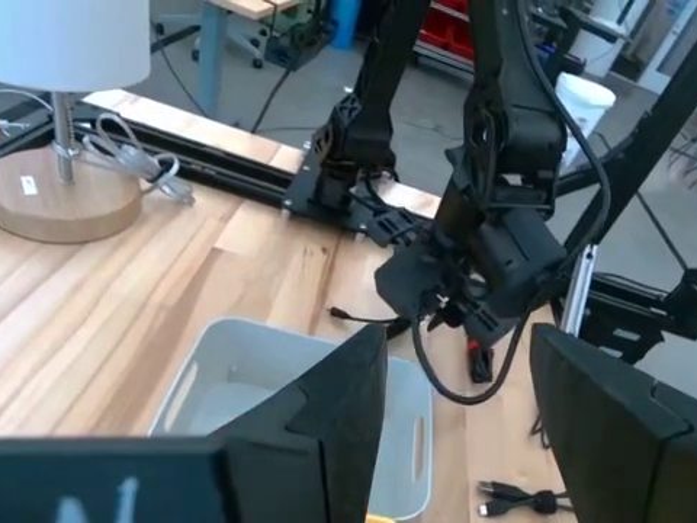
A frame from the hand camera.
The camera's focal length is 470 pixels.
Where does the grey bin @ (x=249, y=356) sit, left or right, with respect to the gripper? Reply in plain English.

For alignment with the grey bin @ (x=249, y=356), the direction of travel is left.

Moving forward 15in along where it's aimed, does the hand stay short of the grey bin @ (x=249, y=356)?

no

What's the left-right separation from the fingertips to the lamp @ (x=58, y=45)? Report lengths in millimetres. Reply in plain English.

Lining my fingers up with the lamp @ (x=58, y=45) takes a sideways move of 303mm to the left.

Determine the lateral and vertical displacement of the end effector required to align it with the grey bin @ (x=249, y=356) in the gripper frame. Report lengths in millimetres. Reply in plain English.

To center the grey bin @ (x=249, y=356) on the tool axis, the gripper moves 162mm to the left and 162mm down.

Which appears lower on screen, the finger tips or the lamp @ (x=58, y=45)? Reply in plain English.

In the shot, the finger tips appear lower than the lamp @ (x=58, y=45).

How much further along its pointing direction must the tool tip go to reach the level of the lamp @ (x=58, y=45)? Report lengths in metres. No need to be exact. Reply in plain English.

The axial distance from the jaws to the lamp @ (x=58, y=45) is 0.32m.

